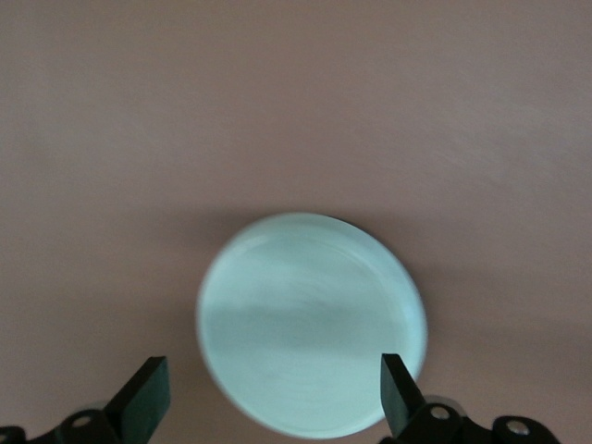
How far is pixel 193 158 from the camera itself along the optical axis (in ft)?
0.966

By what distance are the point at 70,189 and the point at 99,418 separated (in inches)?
11.19

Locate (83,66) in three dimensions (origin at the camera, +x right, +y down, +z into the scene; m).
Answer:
(-0.187, -0.139, 0.309)

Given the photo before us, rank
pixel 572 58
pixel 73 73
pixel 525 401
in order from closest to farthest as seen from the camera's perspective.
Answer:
pixel 572 58 → pixel 525 401 → pixel 73 73

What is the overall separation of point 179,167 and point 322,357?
19.2 cm

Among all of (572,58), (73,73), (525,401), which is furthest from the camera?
(73,73)

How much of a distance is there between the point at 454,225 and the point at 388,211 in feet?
0.154

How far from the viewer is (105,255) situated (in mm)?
328

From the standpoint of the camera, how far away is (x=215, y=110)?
0.285 meters

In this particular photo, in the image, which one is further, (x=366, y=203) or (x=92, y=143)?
(x=92, y=143)

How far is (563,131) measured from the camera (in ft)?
0.752

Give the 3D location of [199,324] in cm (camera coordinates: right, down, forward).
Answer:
(-8.3, 8.2, 29.8)

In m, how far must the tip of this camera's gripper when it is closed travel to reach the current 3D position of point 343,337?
0.115

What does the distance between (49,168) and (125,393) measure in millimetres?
296

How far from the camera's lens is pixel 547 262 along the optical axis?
24.0 centimetres

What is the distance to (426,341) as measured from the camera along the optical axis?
0.264 meters

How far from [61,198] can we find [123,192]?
0.227ft

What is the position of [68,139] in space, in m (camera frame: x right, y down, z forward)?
(-0.208, -0.079, 0.322)

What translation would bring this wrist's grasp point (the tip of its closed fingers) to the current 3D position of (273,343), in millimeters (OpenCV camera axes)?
(-10, 31, 121)

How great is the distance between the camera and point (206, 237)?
0.986 feet

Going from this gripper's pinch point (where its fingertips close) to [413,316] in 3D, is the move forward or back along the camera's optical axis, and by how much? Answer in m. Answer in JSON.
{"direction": "forward", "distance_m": 0.086}

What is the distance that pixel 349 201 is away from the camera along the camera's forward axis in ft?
0.878

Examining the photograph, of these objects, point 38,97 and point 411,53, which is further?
point 38,97

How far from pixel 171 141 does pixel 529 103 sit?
26.5 centimetres

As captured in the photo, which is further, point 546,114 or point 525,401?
point 525,401

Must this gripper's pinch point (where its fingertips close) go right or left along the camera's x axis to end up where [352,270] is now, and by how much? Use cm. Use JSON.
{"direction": "right", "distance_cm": 4.9}

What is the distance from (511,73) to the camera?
23.2 centimetres
